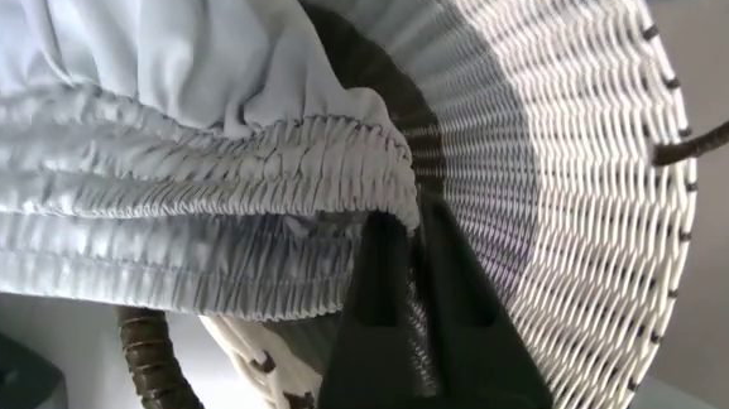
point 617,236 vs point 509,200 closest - Point 617,236
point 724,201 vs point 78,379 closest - Point 78,379
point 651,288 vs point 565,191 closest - Point 651,288
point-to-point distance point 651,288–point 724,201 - 57.2cm
